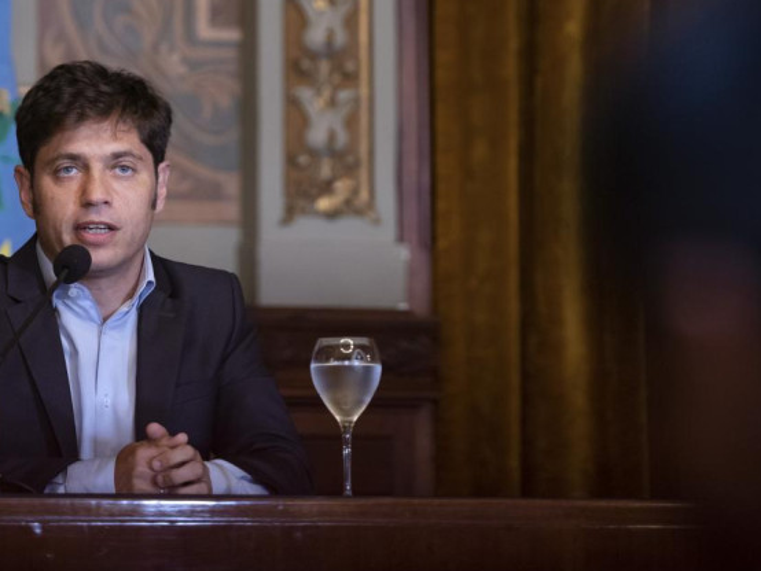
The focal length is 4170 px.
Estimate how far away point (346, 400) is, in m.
4.22
